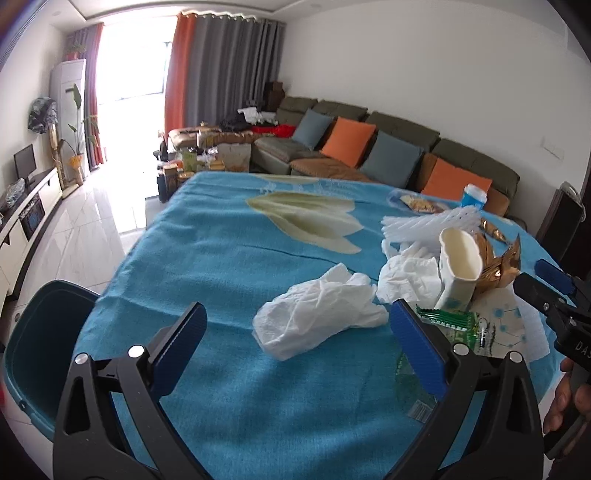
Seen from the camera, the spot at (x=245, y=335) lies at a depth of 0.14 m.
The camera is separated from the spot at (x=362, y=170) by 1.70 m.
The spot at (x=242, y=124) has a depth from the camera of 2.50 m.
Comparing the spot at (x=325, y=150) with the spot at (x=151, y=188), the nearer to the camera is the spot at (x=151, y=188).
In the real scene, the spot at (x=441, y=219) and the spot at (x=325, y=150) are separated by 1.98 m, point to point.
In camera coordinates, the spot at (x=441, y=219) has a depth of 0.19 m.
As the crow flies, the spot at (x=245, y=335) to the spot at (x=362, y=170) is 1.77 m.
